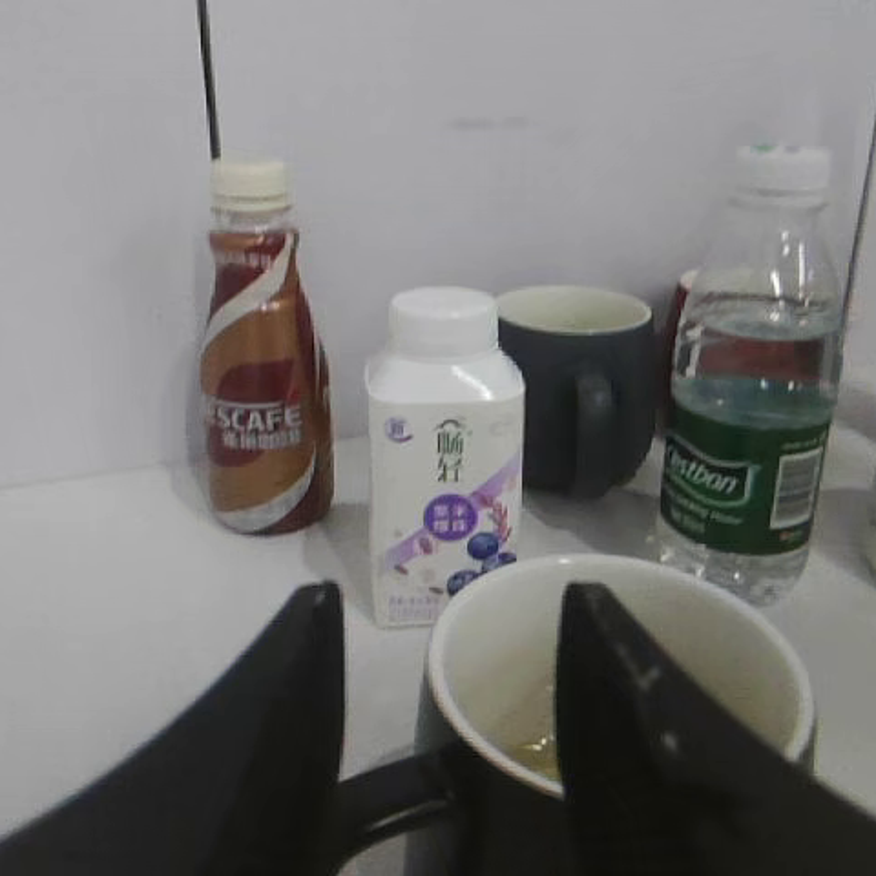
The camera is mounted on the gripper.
Q1. Tell me the distance from the camera to the brown coffee bottle located at (265, 364). [cm]
A1. 36.7

Q2. To grasp the brown coffee bottle located at (265, 364), what opening width is needed? [cm]
A2. 4.8

Q3. How much does the brown coffee bottle located at (265, 364) measure along its longest side? [cm]
A3. 15.6

